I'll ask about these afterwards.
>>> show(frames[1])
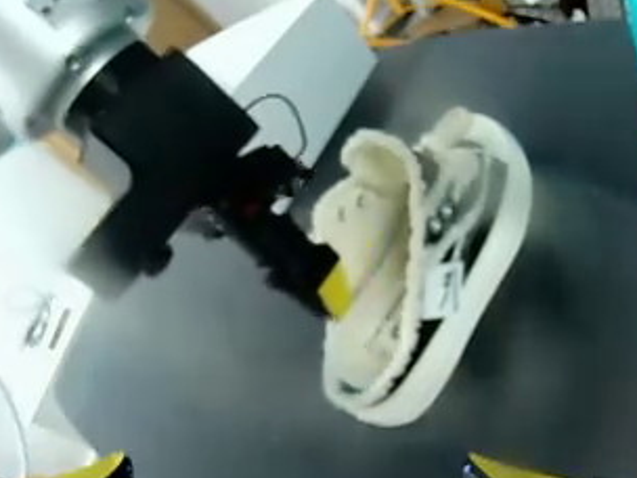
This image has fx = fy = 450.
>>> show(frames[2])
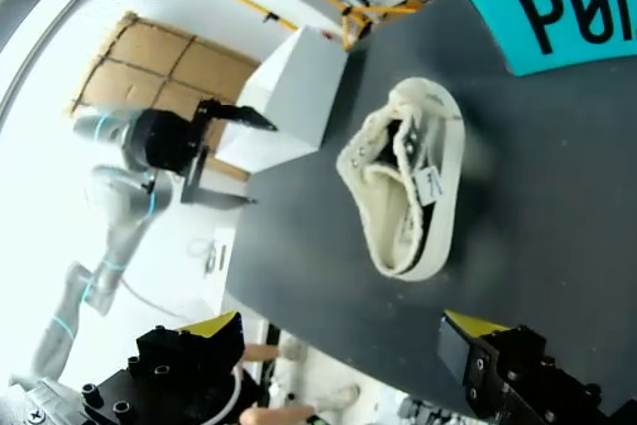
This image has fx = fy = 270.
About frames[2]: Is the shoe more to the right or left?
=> right
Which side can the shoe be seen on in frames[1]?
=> right
